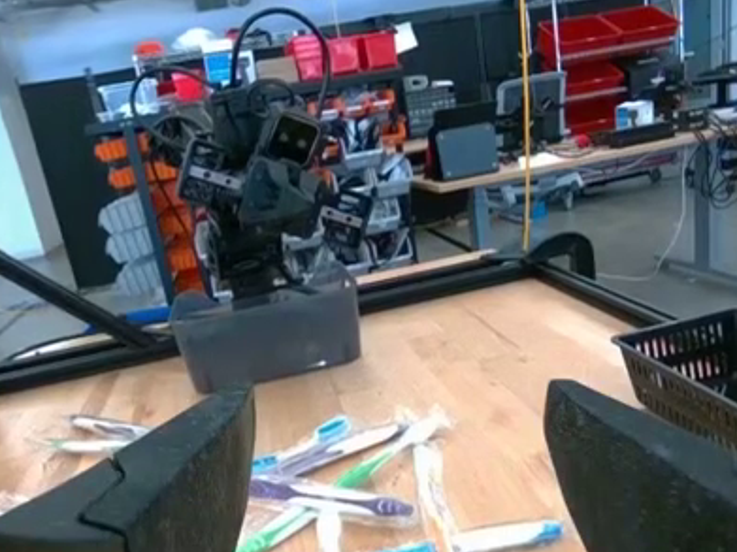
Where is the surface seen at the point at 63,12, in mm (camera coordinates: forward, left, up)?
(4790, 2445, 2107)

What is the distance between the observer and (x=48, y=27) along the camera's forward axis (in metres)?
4.784

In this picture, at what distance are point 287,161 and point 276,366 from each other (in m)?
0.202

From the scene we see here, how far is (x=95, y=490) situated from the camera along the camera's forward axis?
62 millimetres

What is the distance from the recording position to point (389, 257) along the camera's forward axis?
8.008ft

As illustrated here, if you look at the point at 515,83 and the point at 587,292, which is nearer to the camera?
the point at 587,292

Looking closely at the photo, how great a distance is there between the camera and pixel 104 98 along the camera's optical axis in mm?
2855

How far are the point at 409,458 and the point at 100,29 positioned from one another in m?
5.383

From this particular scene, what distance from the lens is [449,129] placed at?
7.788ft

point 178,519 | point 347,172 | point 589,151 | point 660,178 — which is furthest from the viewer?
point 660,178

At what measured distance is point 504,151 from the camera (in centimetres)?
270.1

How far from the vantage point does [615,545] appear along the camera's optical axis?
0.084 meters

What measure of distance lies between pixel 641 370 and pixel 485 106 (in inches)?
82.98

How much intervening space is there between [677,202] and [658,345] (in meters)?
4.736

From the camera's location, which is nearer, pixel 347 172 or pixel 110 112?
pixel 347 172

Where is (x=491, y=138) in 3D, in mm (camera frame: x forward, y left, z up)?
(2408, -472, 533)

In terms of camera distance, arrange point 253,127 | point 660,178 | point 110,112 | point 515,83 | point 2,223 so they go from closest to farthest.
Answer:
point 253,127 → point 110,112 → point 515,83 → point 2,223 → point 660,178

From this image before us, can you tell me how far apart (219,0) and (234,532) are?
219.53 inches

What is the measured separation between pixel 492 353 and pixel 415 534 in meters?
0.270

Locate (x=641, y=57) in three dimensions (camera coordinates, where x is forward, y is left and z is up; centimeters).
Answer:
(506.8, -220.5, 176.6)

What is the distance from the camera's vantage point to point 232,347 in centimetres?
59.2

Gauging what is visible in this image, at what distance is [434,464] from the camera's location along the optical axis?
42.9 centimetres
